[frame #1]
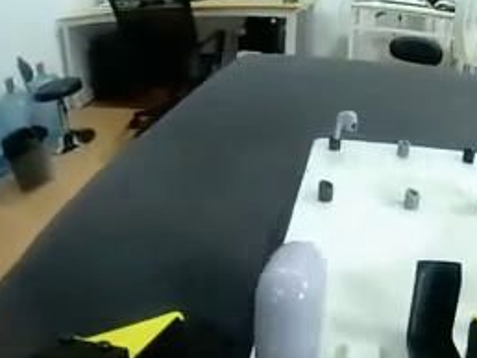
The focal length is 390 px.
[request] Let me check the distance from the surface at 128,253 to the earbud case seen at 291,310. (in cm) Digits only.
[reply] 15.2
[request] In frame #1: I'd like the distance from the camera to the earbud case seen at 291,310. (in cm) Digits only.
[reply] 11.6
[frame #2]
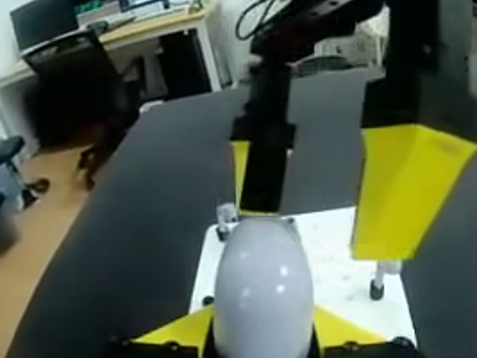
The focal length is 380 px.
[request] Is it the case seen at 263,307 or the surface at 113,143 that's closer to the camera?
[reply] case seen at 263,307
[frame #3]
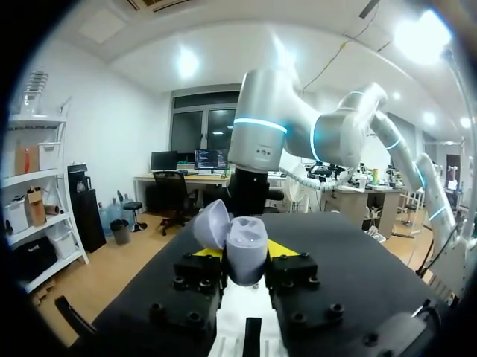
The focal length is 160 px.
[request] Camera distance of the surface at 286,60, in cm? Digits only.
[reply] 175.1
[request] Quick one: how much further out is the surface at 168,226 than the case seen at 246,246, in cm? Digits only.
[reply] 191.4
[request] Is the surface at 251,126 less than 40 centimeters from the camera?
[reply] Yes.
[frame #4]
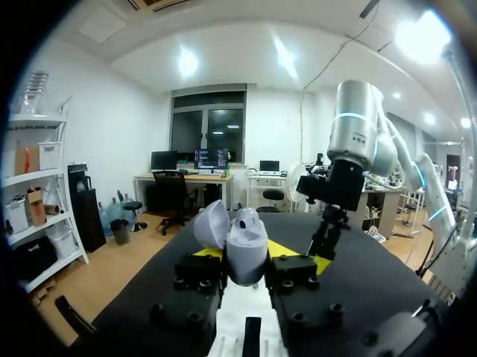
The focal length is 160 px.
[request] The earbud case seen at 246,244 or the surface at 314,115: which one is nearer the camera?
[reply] earbud case seen at 246,244
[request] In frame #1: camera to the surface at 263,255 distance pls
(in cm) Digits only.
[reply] 23.0
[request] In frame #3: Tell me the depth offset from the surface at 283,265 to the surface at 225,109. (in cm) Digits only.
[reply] 287.4
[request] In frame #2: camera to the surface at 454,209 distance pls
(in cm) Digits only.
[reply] 29.7
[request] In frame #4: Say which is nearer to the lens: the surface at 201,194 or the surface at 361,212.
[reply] surface at 361,212
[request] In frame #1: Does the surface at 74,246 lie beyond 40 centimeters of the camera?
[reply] No.
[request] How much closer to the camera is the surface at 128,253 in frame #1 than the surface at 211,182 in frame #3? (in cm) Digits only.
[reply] 190.9
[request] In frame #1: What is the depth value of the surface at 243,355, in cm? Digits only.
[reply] 16.9
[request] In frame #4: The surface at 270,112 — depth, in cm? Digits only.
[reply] 276.5
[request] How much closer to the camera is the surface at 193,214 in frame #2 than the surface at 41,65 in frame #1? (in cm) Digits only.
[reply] 189.7
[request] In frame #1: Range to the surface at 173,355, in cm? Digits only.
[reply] 10.1
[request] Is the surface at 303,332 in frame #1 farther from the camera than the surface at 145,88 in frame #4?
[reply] No.
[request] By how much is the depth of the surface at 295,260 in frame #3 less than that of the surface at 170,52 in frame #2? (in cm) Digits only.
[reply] 214.1
